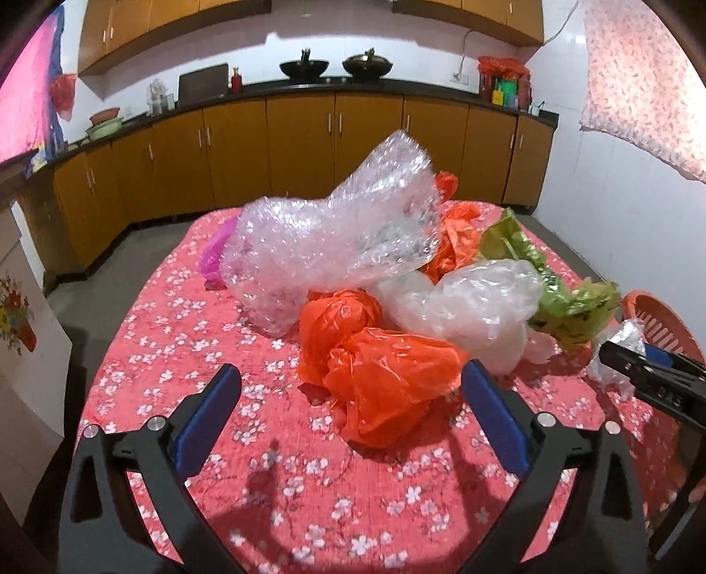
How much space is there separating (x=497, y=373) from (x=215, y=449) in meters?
0.19

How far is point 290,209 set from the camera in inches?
6.13

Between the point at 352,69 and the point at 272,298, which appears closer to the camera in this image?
the point at 272,298

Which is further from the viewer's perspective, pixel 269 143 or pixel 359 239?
pixel 269 143

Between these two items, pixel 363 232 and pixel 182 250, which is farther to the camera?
pixel 182 250

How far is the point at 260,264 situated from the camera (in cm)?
16.5

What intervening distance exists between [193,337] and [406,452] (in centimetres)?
18.2

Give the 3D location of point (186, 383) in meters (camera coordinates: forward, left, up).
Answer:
(0.162, 0.120, -0.069)

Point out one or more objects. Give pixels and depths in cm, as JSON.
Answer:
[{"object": "red flowered tablecloth", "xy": [176, 336], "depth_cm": 19.5}, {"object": "white bag", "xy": [467, 300], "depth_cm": 13.4}]

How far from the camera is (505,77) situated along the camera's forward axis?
1327mm

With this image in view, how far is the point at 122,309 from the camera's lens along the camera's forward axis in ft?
2.98

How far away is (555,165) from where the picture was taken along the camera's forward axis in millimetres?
1392

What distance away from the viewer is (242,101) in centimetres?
113.4

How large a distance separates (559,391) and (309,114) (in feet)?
5.05

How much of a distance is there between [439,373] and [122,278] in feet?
5.24

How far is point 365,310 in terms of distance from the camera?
0.14 meters

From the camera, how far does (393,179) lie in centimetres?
14.8

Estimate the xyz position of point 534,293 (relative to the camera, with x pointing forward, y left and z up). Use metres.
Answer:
(0.125, -0.100, -0.004)
